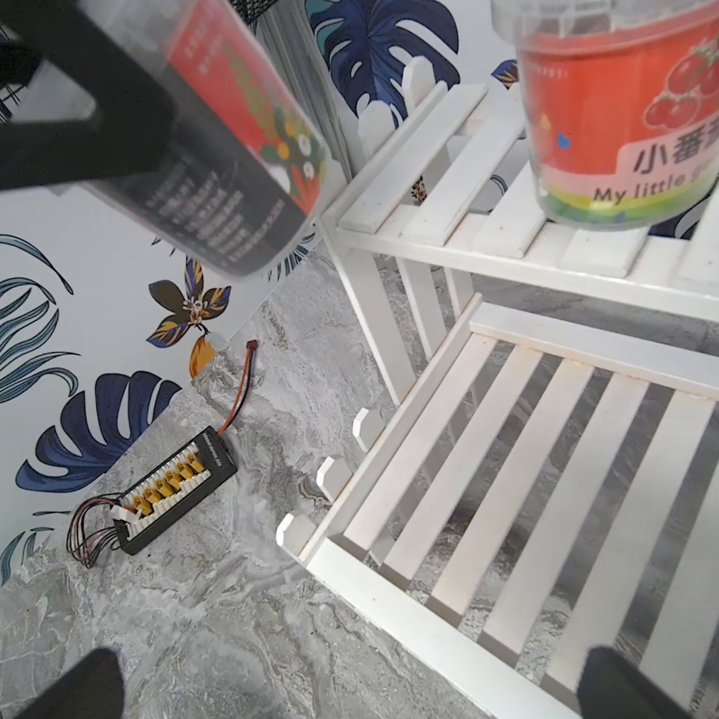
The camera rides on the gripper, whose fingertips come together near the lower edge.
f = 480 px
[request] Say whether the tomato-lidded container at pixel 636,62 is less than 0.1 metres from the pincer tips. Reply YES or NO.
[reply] NO
